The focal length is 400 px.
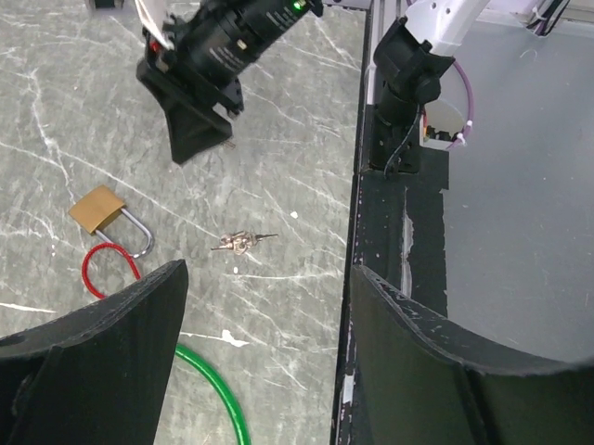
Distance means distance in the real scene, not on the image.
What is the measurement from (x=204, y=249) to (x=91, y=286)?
5.52 inches

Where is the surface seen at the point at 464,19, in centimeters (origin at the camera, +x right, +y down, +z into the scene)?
(18.1, -22.0, 43.7)

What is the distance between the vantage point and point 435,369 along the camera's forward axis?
0.07 meters

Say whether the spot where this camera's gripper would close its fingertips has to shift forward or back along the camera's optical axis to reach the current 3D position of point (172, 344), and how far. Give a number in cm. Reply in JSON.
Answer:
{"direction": "back", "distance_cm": 1.9}

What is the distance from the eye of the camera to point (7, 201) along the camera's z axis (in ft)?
1.68

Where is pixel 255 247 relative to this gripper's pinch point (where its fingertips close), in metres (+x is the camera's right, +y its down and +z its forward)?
(-0.042, 0.014, 0.359)

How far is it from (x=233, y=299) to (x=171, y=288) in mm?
358

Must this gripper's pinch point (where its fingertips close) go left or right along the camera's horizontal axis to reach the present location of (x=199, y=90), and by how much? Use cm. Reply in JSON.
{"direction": "left", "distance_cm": 7.5}

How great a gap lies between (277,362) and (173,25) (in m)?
0.35

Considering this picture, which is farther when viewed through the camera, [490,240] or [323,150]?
[323,150]

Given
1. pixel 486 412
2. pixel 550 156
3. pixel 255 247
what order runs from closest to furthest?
pixel 486 412 → pixel 255 247 → pixel 550 156

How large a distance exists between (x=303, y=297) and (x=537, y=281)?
0.983 ft

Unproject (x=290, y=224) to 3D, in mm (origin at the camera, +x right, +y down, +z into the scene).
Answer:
(-8, 3, 526)

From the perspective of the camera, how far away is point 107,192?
0.51 meters

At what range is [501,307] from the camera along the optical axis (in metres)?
0.49

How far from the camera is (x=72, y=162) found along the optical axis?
0.54 m

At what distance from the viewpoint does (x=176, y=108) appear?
0.35 meters

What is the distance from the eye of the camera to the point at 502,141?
607 mm

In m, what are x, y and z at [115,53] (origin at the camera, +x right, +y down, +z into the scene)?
(-0.294, -0.274, 0.637)

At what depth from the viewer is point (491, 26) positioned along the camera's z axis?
2.362 ft

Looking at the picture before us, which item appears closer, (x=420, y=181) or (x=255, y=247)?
(x=255, y=247)

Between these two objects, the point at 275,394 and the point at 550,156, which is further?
the point at 550,156

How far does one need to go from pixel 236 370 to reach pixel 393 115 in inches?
15.44

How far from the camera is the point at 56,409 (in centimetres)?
6.4

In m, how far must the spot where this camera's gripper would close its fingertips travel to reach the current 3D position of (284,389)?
0.33

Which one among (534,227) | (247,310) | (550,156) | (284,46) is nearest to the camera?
(247,310)

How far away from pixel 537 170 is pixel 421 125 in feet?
0.58
